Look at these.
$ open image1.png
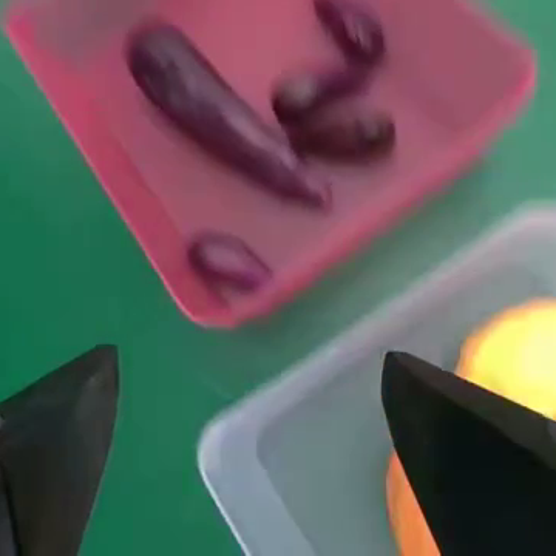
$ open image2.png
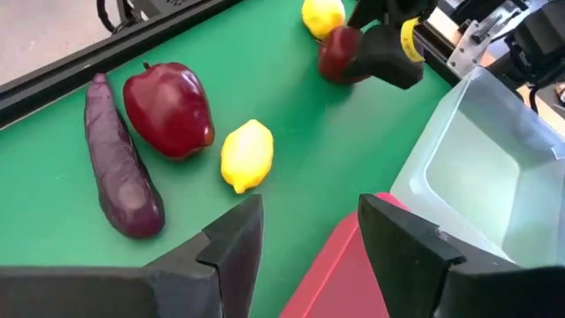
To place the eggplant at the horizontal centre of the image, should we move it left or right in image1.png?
Right

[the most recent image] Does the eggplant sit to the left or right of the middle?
Left

